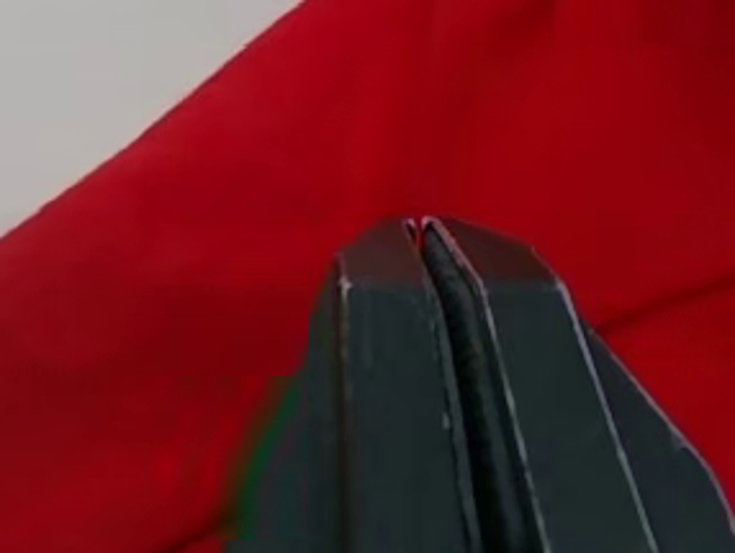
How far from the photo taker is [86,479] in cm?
9.1

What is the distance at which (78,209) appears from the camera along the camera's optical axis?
115 mm

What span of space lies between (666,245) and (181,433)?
58mm

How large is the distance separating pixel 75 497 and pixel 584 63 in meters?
0.08

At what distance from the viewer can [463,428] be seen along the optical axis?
2.59 inches

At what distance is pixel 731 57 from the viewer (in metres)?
0.14

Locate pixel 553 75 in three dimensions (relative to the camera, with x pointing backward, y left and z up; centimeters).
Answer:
(-13.1, -2.4, 2.6)

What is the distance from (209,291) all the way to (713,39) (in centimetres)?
8.0

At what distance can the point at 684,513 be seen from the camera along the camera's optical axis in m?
0.06

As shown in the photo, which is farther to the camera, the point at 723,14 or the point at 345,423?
the point at 723,14

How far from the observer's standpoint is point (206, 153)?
11.8 cm

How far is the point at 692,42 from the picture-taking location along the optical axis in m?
0.14

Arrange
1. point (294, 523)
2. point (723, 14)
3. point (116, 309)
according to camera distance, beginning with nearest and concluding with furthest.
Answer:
point (294, 523) < point (116, 309) < point (723, 14)

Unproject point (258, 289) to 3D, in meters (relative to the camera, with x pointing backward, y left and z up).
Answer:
(-0.103, 0.011, -0.001)

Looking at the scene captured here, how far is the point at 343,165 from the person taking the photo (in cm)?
11.7

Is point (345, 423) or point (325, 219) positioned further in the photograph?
point (325, 219)

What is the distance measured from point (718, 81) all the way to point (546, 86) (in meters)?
0.02

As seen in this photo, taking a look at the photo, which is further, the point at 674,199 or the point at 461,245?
the point at 674,199

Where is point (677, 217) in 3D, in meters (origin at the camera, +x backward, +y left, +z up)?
(-0.119, -0.036, 0.007)

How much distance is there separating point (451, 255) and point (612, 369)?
0.053ft

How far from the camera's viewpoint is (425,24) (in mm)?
135

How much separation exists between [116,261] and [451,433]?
0.164 feet

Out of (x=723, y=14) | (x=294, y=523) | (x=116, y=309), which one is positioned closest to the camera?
(x=294, y=523)
